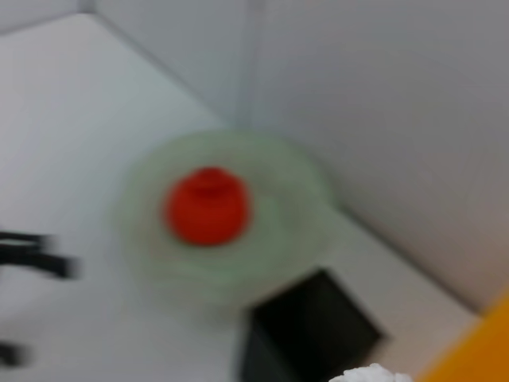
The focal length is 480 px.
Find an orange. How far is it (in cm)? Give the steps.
Location: (208, 204)
Endpoints: (165, 206), (248, 206)
Span in the image = 248 - 165 = 83 px
True span ~ 8.6 cm
Distance from the camera = focal length * true span / span in the image = 480 * 8.6 / 83 = 49.7 cm
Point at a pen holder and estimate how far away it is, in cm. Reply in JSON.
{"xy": [310, 333], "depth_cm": 40.5}
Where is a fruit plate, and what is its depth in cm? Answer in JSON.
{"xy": [305, 179], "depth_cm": 52.7}
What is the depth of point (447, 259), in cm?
47.7
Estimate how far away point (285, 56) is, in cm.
50.6
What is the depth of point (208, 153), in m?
0.536
